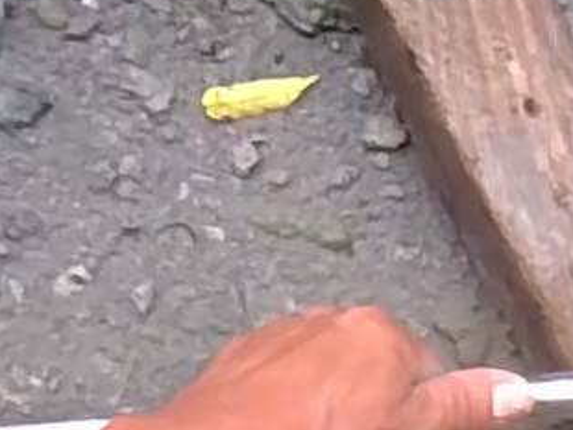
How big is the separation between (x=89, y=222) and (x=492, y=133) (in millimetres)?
192

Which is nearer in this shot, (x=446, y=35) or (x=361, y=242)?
(x=446, y=35)

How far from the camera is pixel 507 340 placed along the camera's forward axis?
53.7 cm

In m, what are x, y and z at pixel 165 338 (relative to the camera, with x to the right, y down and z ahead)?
(-0.056, 0.058, 0.528)

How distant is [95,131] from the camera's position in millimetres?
539

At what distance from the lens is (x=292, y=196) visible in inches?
21.30

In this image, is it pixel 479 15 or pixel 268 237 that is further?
pixel 268 237

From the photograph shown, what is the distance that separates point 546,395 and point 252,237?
16.2 cm

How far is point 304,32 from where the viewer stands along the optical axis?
0.541 m

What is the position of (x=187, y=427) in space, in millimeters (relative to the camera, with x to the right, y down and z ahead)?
(-35, 74, 399)

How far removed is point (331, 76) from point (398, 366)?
0.169 m

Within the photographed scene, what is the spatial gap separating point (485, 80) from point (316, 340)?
136 millimetres

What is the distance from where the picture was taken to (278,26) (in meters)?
0.548

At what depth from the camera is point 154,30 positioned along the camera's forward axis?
1.784ft

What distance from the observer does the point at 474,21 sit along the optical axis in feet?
1.587

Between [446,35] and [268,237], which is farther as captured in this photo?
[268,237]

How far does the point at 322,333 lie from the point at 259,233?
0.345 ft

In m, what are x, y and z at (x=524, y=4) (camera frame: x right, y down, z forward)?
(0.105, -0.093, 0.489)

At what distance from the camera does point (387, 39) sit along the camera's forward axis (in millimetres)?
491

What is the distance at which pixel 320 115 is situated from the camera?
545mm

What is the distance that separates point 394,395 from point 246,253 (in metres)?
0.135
